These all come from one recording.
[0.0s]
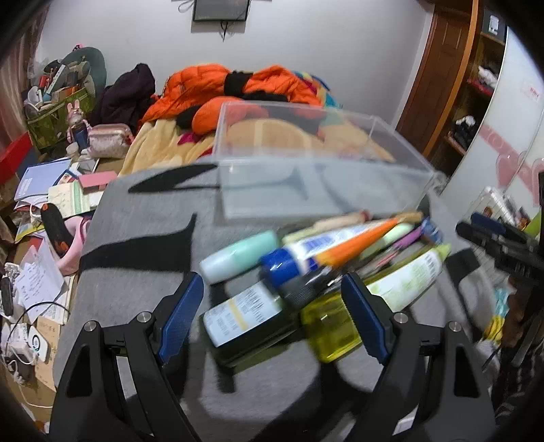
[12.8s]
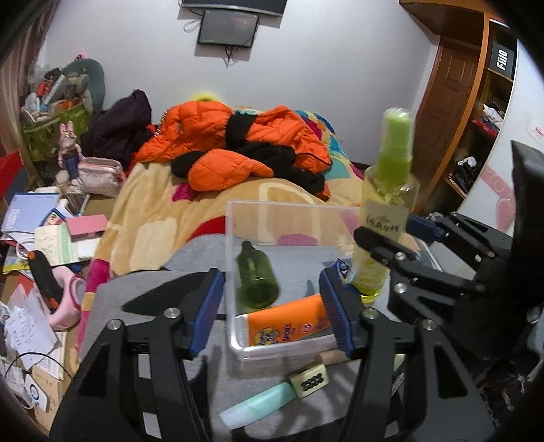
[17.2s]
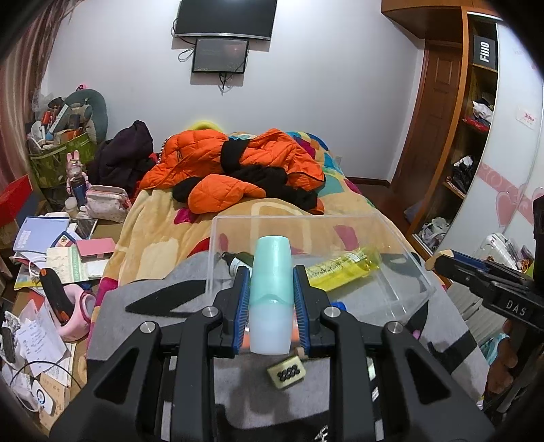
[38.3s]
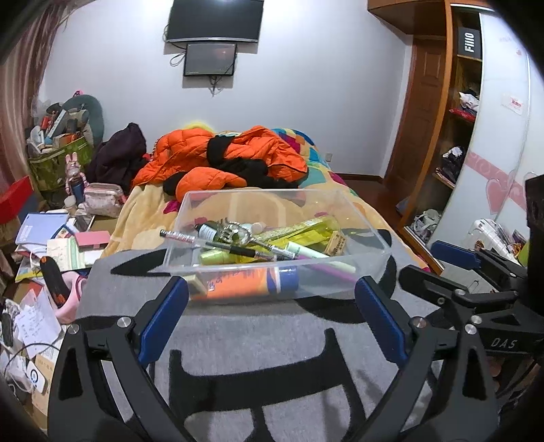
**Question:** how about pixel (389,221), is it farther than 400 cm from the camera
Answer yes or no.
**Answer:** No

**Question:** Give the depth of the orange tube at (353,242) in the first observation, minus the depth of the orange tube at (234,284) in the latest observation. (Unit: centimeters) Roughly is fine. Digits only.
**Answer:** -7

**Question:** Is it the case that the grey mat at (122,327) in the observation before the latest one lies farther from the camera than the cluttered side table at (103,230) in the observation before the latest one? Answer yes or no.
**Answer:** No

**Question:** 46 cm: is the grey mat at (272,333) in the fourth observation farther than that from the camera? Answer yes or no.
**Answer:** No

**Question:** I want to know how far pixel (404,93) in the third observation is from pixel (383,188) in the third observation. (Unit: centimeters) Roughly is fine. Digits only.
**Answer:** 121

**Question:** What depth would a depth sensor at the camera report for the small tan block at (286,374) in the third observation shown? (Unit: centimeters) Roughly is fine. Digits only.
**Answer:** 16

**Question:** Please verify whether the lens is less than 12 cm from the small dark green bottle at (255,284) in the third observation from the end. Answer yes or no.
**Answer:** No

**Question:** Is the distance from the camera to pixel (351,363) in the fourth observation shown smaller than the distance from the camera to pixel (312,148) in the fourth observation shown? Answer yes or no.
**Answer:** Yes

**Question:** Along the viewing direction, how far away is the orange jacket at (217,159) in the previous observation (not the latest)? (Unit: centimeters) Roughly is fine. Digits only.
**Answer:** 67

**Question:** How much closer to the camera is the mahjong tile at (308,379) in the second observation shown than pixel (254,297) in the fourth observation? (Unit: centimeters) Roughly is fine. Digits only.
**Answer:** 9

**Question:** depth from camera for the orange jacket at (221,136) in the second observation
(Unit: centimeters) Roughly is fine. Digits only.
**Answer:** 61

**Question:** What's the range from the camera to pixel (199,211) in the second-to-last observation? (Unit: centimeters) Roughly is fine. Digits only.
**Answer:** 52

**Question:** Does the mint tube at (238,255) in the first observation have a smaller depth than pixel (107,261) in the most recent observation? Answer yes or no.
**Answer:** Yes

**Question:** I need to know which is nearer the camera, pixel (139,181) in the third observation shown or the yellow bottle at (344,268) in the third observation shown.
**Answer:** yellow bottle at (344,268) in the third observation shown

